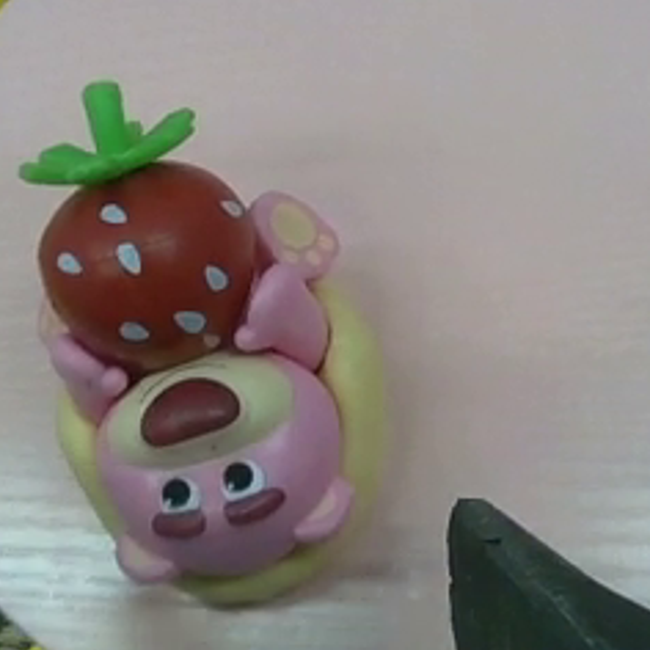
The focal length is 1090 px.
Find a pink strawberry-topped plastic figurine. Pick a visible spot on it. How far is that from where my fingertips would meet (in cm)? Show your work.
Where the fingertips would meet: at (213, 526), depth ≈ 14.9 cm
Pink strawberry-topped plastic figurine: at (224, 411), depth ≈ 14.9 cm
Ahead = object depth - fingertip depth = 14.9 - 14.9 = 0.0 cm
Right of the fingertips ≈ 0.1 cm
Down from the fingertips ≈ -1.6 cm
Straight-line distance = √(ahead² + right² + down²) = √(0.0² + 0.1² + (-1.6)²) = 1.6 cm
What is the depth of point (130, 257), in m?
0.143
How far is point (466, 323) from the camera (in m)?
0.185
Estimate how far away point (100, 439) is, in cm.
16.1
